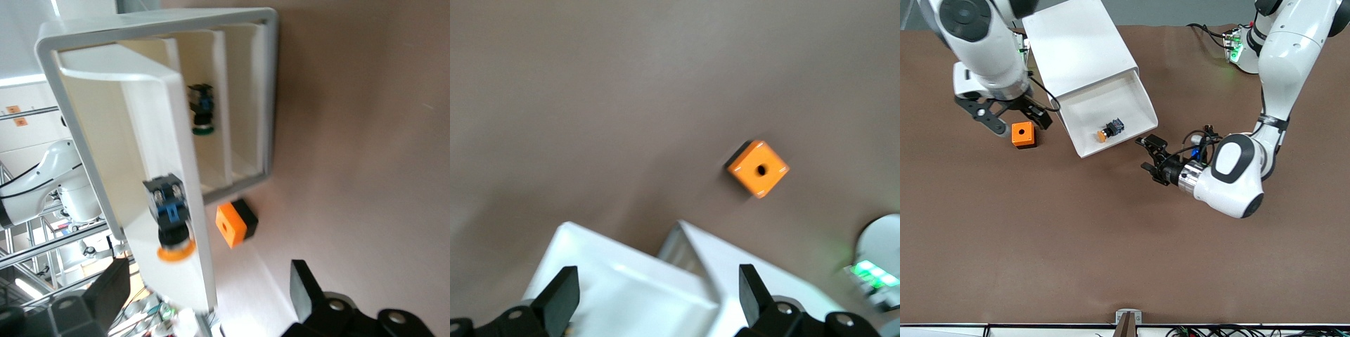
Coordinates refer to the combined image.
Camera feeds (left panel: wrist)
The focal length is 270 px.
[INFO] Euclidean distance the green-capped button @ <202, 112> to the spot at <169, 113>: 249 mm
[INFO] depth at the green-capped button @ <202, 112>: 430 mm
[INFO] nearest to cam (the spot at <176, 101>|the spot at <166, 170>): the spot at <176, 101>
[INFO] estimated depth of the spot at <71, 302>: 109 mm
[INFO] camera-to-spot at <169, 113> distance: 187 mm
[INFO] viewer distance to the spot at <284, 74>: 399 mm
